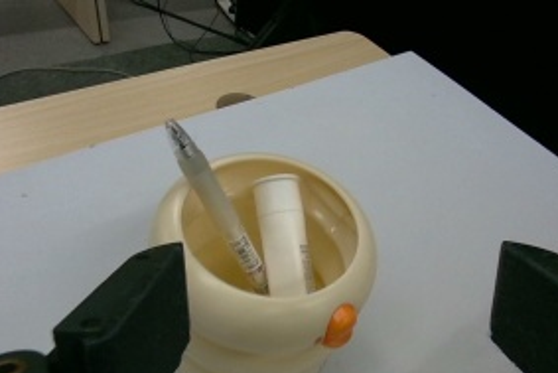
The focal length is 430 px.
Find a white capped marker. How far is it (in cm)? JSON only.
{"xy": [282, 231], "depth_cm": 20.6}
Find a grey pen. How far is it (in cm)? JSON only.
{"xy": [211, 198], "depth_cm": 18.8}
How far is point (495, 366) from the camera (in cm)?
28.2
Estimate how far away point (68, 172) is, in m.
0.303
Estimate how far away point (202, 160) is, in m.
0.180
